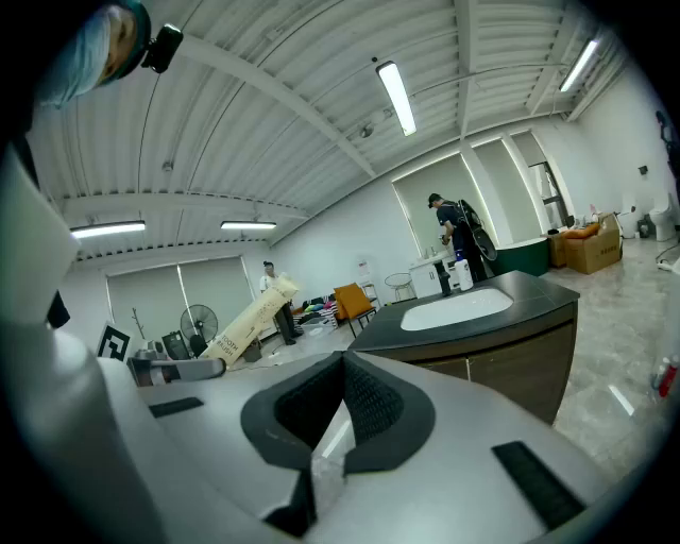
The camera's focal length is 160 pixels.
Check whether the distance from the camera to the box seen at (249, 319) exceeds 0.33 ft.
yes
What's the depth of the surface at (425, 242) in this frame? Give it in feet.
10 ft
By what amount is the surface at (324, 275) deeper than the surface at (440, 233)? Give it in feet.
4 ft
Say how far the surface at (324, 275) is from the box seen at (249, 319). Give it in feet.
13 ft
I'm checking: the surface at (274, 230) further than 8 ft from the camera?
yes
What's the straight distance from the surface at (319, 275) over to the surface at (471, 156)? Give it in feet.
14 ft
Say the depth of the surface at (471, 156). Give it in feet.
7 ft
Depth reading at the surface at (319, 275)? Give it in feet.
14 ft
